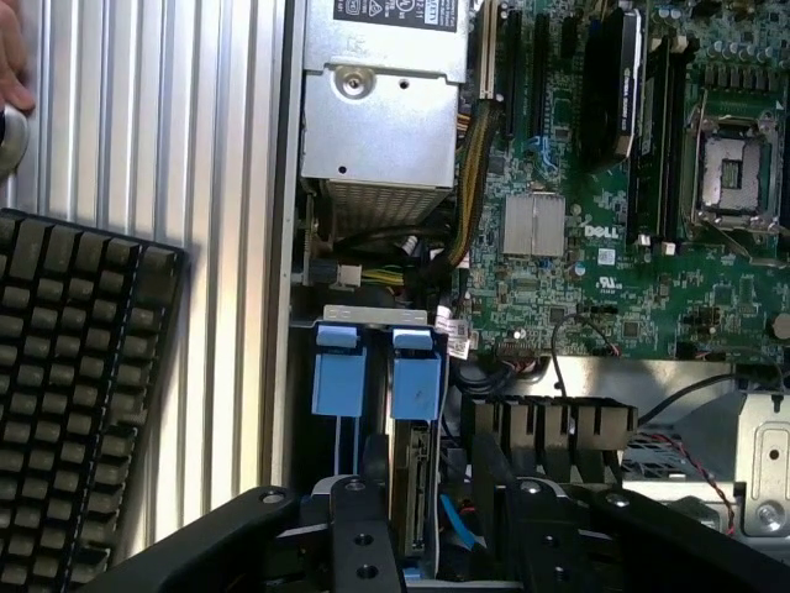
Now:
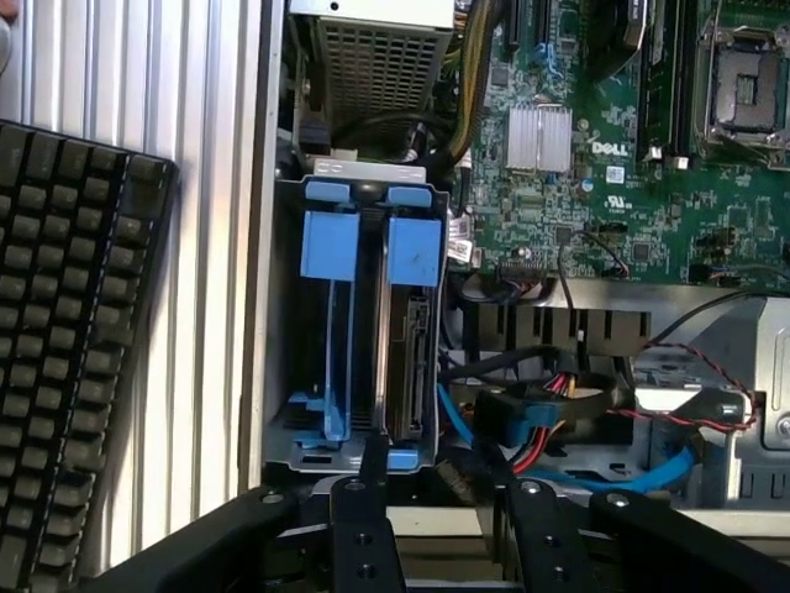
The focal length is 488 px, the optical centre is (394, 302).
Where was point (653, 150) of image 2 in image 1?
[642, 237]
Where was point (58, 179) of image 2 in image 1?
[75, 272]
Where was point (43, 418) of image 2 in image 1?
[61, 500]
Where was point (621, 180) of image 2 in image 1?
[612, 262]
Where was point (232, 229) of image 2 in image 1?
[240, 309]
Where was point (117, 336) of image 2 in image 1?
[131, 418]
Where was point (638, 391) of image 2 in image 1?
[625, 483]
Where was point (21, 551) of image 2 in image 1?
out of view
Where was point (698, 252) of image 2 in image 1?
[685, 329]
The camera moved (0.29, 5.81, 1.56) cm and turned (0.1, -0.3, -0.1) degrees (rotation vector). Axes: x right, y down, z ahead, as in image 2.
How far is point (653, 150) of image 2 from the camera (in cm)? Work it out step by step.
Same point in image 1: (642, 237)
Lens distortion: small
Corrected for the turn = (642, 237) rotated by (-0.1, 0.3, 0.1) degrees = (645, 238)
Shift in y = 238 - 150 = 88 px
Pixels from centre = 238 - 302 = -64 px
Depth = (focal length * move down - pixels from centre * move ahead) / shift = (488 * 5.81 - (-64) * 1.56) / 88 = (2835.28 - (-99.84)) / 88 = 2935.12 / 88 = 33.4 cm
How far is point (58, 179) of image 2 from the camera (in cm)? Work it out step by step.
Same point in image 1: (75, 272)
Lens distortion: small
Corrected for the turn = (75, 272) rotated by (-0.1, 0.3, 0.1) degrees = (79, 272)
Shift in y = 272 - 179 = 93 px
Pixels from centre = 272 - 302 = -30 px
Depth = (focal length * move down - pixels from centre * move ahead) / shift = (488 * 5.81 - (-30) * 1.56) / 93 = (2835.28 - (-46.8)) / 93 = 2882.08 / 93 = 31.0 cm
